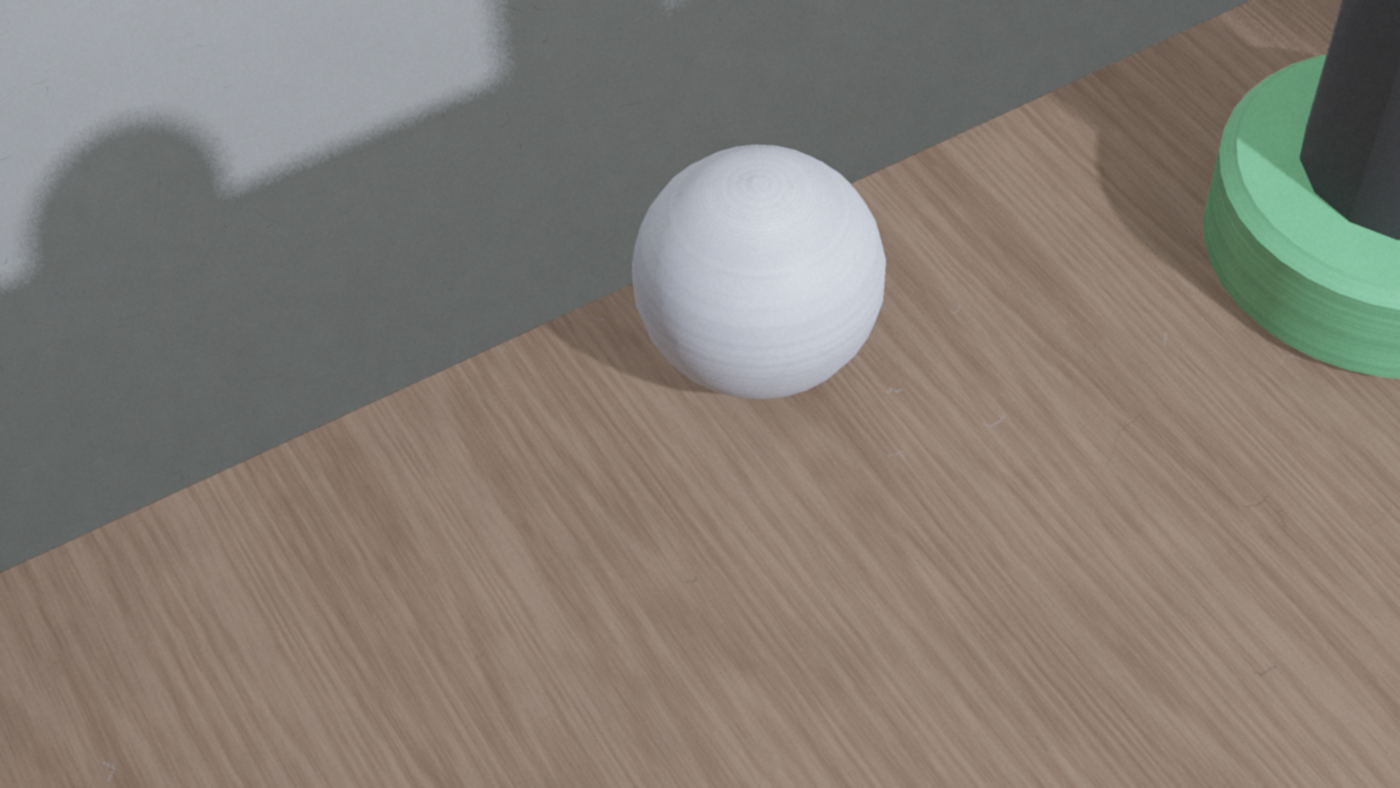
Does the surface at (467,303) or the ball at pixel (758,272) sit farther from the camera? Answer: the surface at (467,303)
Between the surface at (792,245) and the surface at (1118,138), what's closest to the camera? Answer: the surface at (792,245)
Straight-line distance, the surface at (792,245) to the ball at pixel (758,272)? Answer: 1.1 centimeters
